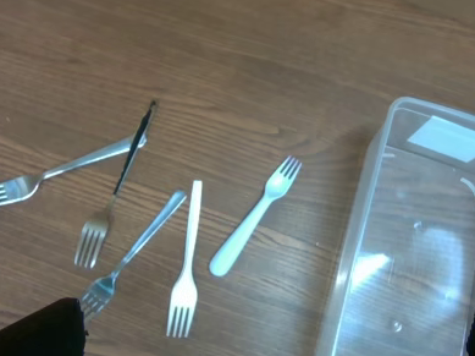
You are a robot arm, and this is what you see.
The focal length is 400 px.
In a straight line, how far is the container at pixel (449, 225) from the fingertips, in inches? 17.3 inches from the fingertips.
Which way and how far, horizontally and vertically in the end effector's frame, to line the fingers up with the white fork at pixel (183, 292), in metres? It's 0.101 metres left and 0.222 metres down.
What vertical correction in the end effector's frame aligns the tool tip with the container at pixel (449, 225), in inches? Move the gripper 7.5 inches down.
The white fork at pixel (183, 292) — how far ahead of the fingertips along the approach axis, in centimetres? 25.4 centimetres more.
